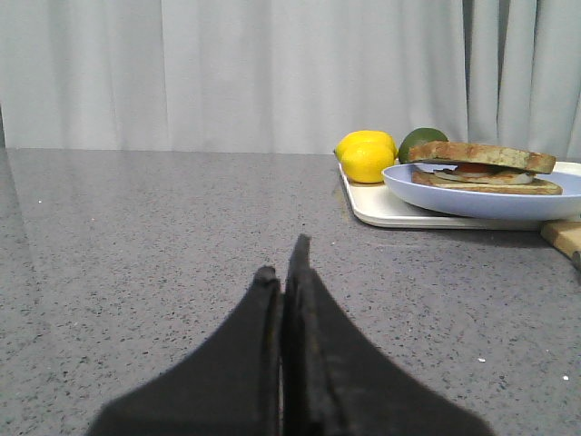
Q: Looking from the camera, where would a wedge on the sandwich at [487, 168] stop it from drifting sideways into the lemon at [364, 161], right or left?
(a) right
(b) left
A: b
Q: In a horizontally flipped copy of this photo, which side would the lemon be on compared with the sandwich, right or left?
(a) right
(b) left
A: a
